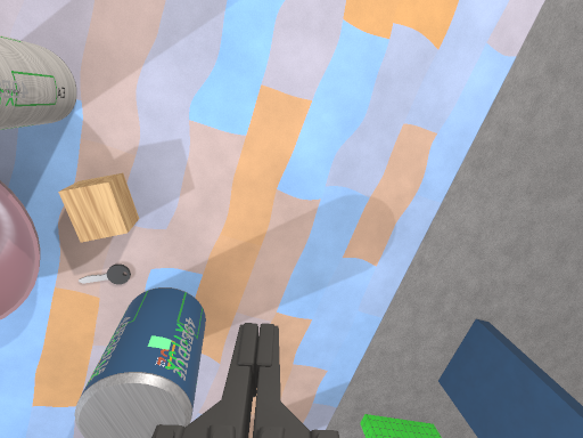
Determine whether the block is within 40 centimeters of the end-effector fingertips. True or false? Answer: true
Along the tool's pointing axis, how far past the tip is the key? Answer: 12.6 centimeters along the approach axis.
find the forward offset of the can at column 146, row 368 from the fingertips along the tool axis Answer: Looks like 3.7 centimeters.
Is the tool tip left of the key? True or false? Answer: false
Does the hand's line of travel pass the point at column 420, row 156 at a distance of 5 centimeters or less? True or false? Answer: false
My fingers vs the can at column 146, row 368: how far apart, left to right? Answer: Estimate: 8.4 centimeters to the left.
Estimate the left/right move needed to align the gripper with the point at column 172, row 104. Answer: I'd say 8.4 centimeters to the left.
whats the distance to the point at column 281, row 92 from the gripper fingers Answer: Approximately 20.4 centimeters.
